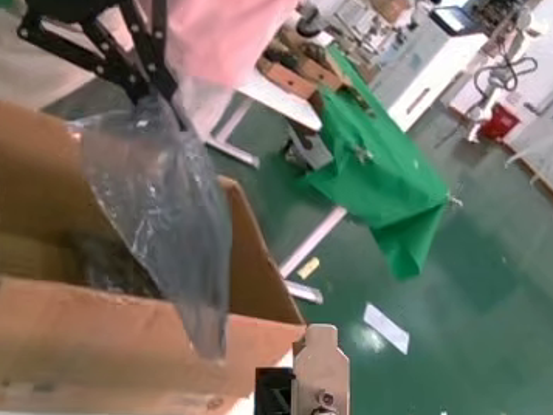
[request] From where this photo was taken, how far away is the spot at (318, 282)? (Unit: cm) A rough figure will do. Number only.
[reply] 259
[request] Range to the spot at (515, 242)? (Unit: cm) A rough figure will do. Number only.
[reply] 517
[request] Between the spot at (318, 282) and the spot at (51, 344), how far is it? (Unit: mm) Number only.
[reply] 2145
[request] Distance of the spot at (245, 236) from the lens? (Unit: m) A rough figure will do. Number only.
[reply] 0.72
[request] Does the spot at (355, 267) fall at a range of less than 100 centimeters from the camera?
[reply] Nope.
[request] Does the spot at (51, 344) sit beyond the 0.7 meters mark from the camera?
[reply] Nope.
